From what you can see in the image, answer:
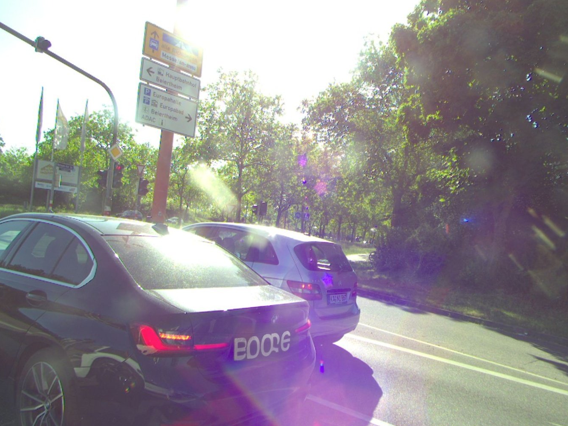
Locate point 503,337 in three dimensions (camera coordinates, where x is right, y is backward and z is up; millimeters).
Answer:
(4819, -8847, -2634)

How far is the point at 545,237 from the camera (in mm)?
14125

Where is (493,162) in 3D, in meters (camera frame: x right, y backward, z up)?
(5.79, -11.41, 1.33)

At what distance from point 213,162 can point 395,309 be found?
25402mm

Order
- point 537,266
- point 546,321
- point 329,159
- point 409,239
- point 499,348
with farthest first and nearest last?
point 329,159 > point 409,239 > point 537,266 > point 546,321 > point 499,348

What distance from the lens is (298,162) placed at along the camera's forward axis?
35268 mm

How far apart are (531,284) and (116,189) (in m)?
13.4

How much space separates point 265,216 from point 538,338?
15.2 m

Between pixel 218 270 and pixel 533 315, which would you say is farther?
pixel 533 315

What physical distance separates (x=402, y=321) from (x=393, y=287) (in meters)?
5.10

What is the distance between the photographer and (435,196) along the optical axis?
49.9 ft

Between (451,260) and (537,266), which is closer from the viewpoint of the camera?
(537,266)

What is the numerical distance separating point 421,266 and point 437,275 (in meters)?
0.65

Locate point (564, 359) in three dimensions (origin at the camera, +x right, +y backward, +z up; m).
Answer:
(5.16, -7.31, -2.58)

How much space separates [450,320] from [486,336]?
1.65 meters

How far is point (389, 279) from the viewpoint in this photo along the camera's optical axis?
15826mm

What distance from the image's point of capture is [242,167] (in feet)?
122

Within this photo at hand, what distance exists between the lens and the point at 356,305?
5.96 m

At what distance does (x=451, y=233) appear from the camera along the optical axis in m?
16.1

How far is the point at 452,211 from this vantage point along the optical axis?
16.8m

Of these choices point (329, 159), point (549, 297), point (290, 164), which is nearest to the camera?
point (549, 297)

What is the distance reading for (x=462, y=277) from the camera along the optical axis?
1396 cm

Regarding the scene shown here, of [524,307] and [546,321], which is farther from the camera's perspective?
[524,307]
